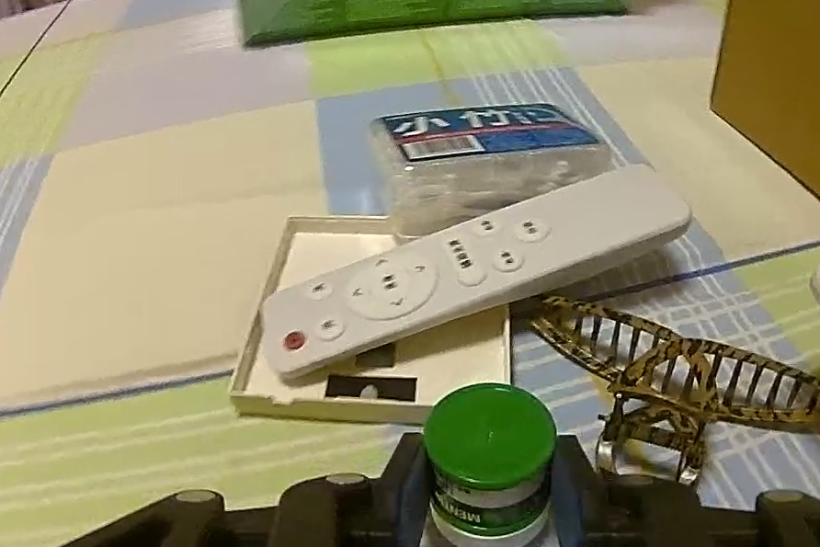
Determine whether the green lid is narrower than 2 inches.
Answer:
yes
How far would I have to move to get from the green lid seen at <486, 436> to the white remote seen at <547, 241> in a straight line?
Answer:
3.6 inches
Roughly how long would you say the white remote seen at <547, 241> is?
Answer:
5.8 inches
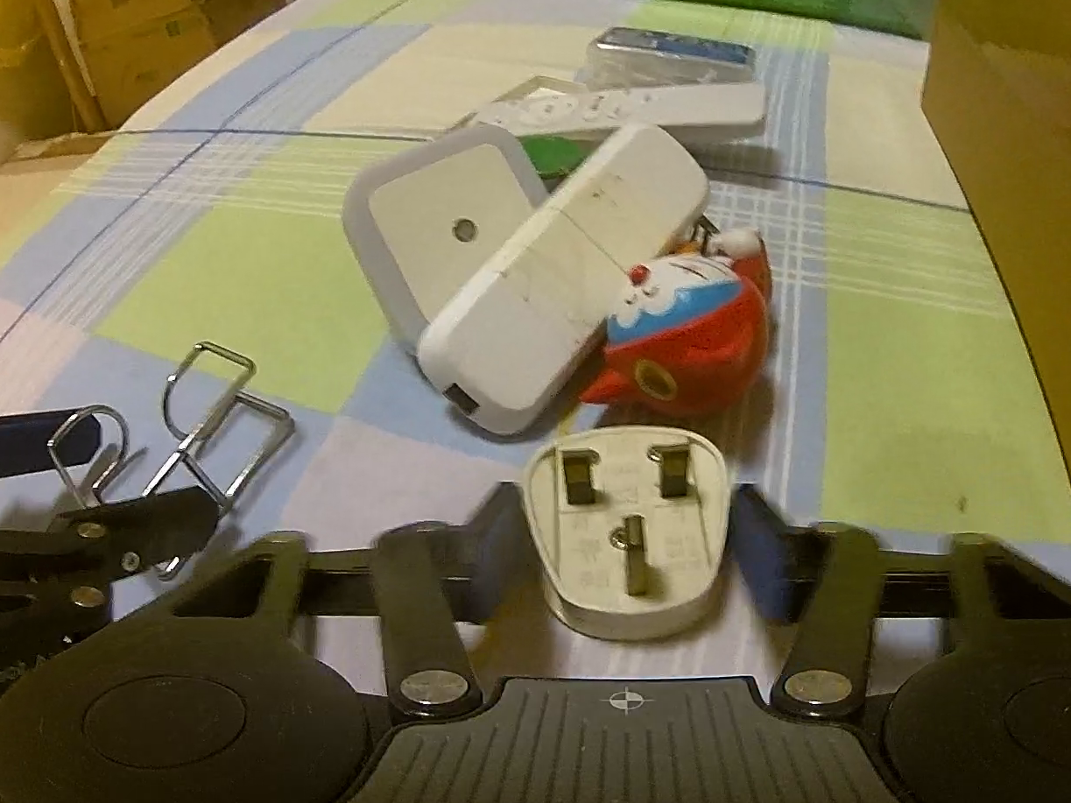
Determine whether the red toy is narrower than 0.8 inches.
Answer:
no
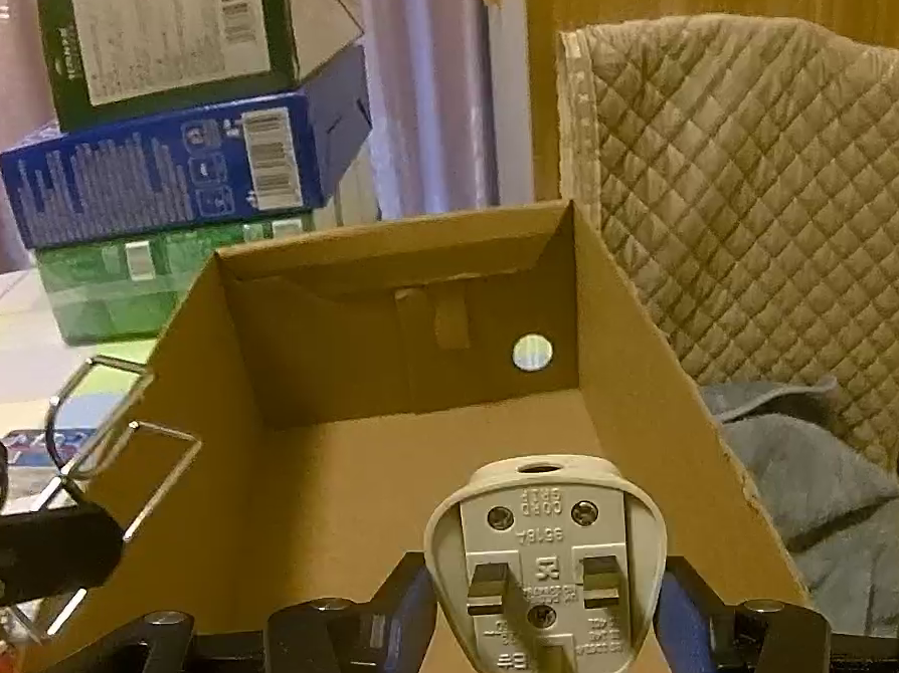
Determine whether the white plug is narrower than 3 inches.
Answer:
yes
